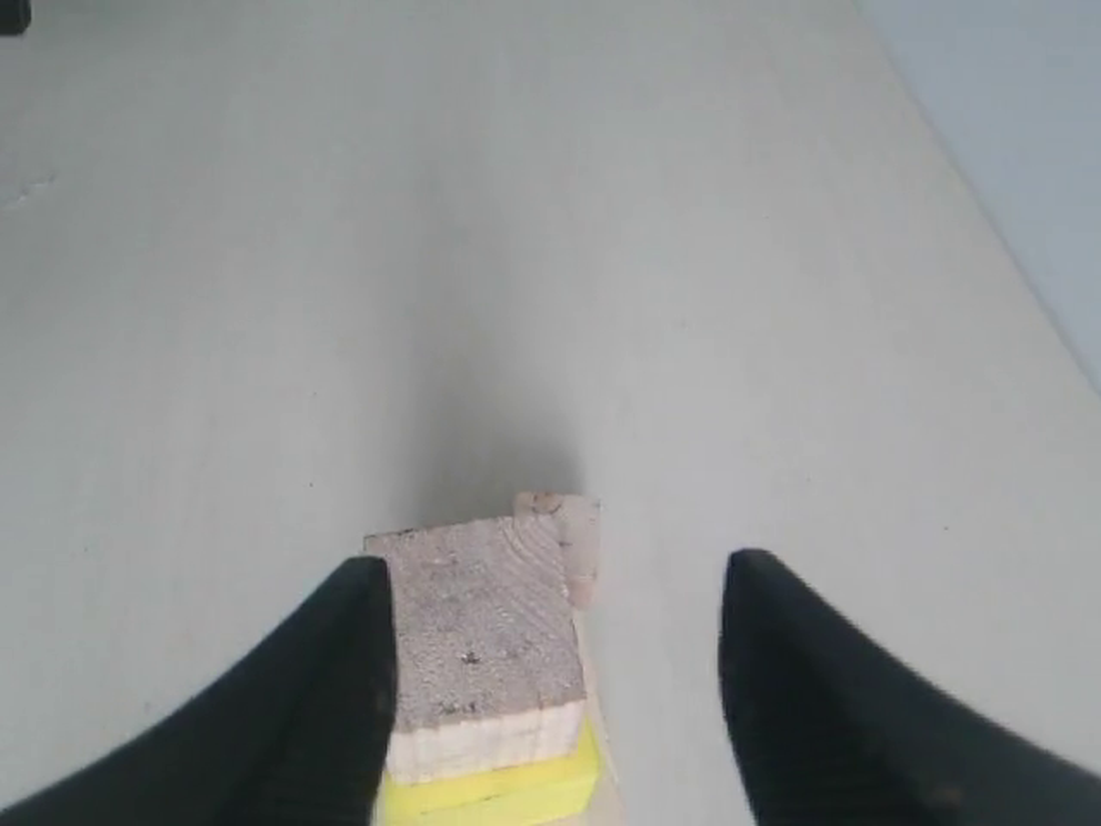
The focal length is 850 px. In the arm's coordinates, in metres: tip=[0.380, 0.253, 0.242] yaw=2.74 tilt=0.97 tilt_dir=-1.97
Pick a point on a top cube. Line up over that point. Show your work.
Top cube: at (479, 646)
Going straight down, the gripper lands at: (541, 788)
Offset right in the picture ≈ -0.016 m
Offset up in the picture ≈ 0.022 m
Picture right, in the arm's axes = (cos(yaw), sin(yaw)) = (cos(2.74), sin(2.74)) = (-0.920, 0.391)
Picture up, in the arm's axes = (-sin(yaw), cos(yaw)) = (-0.391, -0.920)
Move = offset right × picture right + offset up × picture up = -0.016 × (-0.920, 0.391) + 0.022 × (-0.391, -0.920) = (0.006, -0.026) m
Target = tip + move = (0.380, 0.253) + (0.006, -0.026) = (0.386, 0.227) m
Length of the move = √(0.006² + (-0.026)²) = 0.027 m
Lined up to begin with (within 0.02 m)? 0.027 ≥ 0.02, so no
